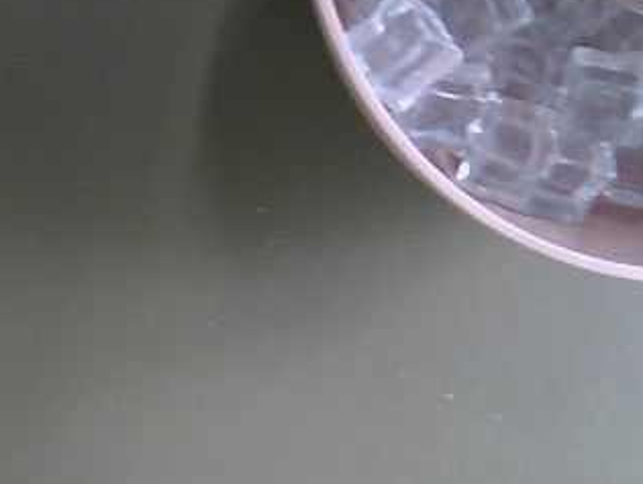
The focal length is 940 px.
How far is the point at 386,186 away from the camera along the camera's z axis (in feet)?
1.08

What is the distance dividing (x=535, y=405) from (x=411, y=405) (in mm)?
45

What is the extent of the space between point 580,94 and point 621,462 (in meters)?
0.14

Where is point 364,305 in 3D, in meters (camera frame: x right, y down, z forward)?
(0.015, 0.022, 0.328)

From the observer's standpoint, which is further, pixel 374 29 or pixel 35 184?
pixel 35 184

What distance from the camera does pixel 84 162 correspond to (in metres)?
0.31

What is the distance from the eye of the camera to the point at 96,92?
31.3 centimetres

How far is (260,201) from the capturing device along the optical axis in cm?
32.2

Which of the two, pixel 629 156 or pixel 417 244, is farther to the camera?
pixel 417 244

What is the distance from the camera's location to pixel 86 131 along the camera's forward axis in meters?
0.31

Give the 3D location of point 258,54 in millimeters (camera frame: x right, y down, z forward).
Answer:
(-21, -63, 321)

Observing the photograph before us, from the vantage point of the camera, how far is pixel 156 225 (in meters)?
0.32

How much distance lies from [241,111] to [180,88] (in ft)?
0.07

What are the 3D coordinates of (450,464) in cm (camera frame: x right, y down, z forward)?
(4.6, 7.9, 33.4)

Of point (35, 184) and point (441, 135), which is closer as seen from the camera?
point (441, 135)

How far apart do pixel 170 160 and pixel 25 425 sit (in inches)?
4.02

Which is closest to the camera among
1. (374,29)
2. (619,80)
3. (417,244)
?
(374,29)

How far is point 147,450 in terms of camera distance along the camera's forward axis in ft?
1.04

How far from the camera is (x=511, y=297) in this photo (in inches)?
13.26

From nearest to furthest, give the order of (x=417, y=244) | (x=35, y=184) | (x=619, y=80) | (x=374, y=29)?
(x=374, y=29), (x=619, y=80), (x=35, y=184), (x=417, y=244)

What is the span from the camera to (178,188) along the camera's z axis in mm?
318

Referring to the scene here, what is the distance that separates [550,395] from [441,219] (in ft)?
0.24

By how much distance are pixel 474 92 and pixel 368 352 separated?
0.325 feet
